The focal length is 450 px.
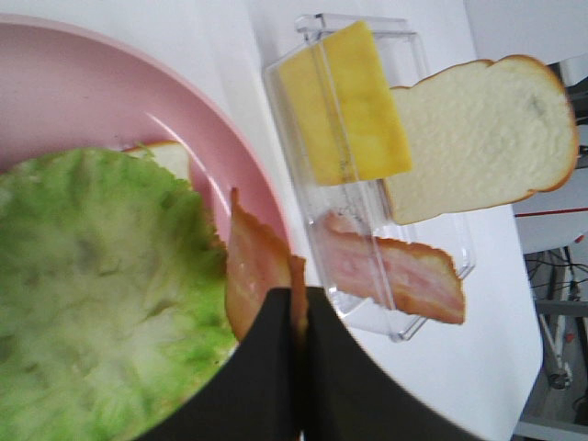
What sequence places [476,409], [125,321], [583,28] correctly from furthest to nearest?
1. [583,28]
2. [476,409]
3. [125,321]

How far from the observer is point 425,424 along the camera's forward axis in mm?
62

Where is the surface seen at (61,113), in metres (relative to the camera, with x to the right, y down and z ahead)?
(-0.093, -0.035, 0.184)

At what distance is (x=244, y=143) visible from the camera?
0.216m

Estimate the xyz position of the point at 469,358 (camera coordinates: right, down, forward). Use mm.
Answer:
(175, 157, 452)

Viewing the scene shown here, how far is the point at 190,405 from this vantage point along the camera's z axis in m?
0.068

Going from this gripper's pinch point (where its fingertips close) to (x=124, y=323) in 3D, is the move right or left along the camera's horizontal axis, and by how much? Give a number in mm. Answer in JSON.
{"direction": "left", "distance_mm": 62}

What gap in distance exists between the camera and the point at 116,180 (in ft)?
0.564

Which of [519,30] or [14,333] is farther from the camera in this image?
[519,30]

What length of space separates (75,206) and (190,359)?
0.255 ft

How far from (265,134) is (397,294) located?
122 mm

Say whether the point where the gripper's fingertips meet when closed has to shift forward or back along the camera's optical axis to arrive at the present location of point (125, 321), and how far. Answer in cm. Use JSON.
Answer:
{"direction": "forward", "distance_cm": 4.9}

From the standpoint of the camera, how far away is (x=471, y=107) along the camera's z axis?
31.0 centimetres

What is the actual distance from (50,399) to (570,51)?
59.5cm

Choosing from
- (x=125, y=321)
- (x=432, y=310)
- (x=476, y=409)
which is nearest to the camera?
(x=125, y=321)

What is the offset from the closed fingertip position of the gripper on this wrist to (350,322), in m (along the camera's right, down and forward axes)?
(0.038, 0.049, 0.178)

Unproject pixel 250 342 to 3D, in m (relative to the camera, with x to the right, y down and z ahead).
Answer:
(-0.008, 0.028, 0.089)

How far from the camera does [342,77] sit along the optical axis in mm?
241

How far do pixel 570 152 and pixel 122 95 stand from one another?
0.267 metres

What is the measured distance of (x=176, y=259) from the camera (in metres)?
0.185

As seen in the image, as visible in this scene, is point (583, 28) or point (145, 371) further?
point (583, 28)

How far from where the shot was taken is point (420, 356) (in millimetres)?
384

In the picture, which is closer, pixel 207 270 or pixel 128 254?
pixel 128 254

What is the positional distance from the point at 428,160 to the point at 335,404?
28.5cm

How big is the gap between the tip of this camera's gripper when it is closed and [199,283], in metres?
0.084

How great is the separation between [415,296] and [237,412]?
0.647 feet

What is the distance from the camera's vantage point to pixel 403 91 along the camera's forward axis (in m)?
0.332
